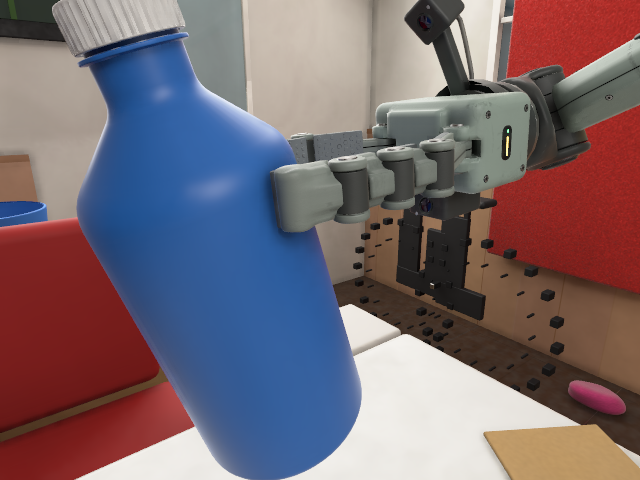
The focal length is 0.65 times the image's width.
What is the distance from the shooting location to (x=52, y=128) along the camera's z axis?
1.721 m

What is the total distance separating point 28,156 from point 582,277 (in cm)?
231.2

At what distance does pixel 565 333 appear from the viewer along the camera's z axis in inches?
75.87

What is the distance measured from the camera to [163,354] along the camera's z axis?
17.7 cm

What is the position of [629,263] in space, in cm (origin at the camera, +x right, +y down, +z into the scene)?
(117.7, 8.9, 159.2)

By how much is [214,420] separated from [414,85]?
2470 millimetres

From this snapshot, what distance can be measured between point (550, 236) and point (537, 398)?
2.229 ft

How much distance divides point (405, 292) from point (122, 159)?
8.749 ft

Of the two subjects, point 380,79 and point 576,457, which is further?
point 380,79

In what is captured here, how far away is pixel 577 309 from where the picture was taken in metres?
1.865

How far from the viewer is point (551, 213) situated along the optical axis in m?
1.792

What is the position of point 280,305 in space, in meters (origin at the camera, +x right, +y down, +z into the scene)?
(-0.016, 0.027, 0.169)

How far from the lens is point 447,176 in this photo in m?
0.180

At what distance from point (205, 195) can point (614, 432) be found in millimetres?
1912

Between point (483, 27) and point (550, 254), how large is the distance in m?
1.116

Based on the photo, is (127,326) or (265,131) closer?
(265,131)

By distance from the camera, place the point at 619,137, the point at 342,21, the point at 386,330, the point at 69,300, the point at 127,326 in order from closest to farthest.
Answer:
1. the point at 69,300
2. the point at 127,326
3. the point at 386,330
4. the point at 619,137
5. the point at 342,21

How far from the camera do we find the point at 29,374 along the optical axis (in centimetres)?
84.1

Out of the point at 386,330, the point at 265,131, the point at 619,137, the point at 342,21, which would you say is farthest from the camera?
the point at 342,21

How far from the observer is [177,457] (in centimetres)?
32.9

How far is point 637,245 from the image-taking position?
1.561 meters

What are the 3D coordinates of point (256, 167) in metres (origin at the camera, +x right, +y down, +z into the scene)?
(-0.023, -0.026, 0.153)
